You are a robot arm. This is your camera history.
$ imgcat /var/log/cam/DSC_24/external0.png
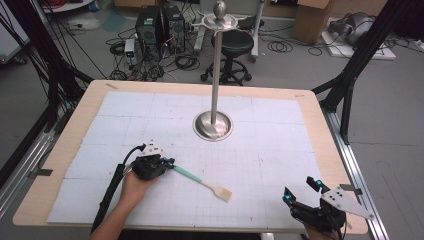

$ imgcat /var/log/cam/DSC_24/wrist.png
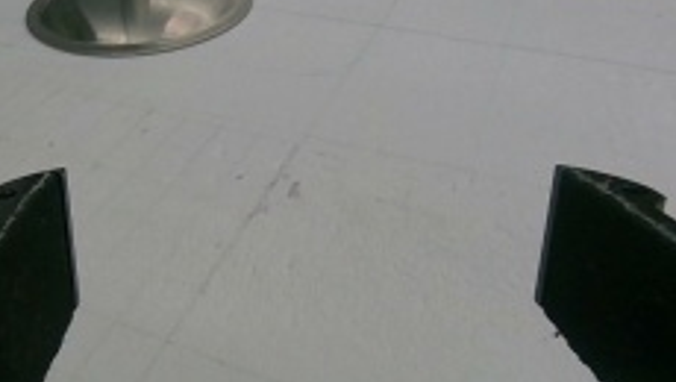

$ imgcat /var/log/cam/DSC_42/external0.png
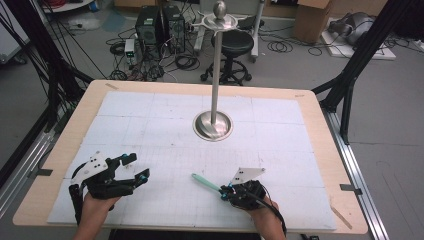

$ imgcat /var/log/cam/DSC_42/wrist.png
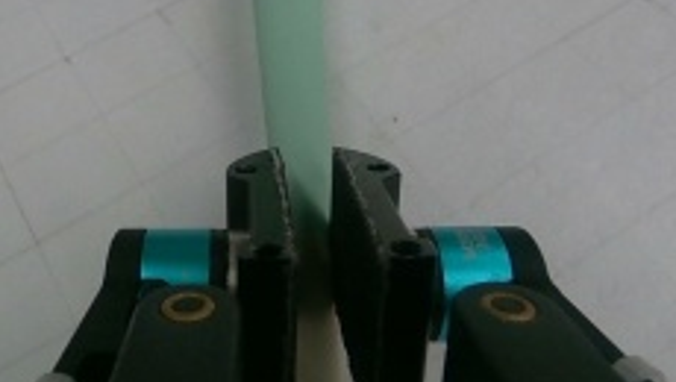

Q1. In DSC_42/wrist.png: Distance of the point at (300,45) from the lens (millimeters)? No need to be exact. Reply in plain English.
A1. Along the camera's viewing axis, the point at (300,45) is 135 mm out.

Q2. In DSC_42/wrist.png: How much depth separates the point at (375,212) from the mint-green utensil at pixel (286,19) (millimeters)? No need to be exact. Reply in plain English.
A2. The camera's distance to the mint-green utensil at pixel (286,19) is greater than its distance to the point at (375,212) by 56 mm.

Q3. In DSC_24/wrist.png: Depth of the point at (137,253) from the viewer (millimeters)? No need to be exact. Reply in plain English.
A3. The depth of the point at (137,253) is 235 mm.

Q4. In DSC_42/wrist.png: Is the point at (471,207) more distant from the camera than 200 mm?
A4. no

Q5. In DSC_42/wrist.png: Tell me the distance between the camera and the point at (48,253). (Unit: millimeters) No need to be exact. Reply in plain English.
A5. The point at (48,253) appears at a camera distance of 120 mm.

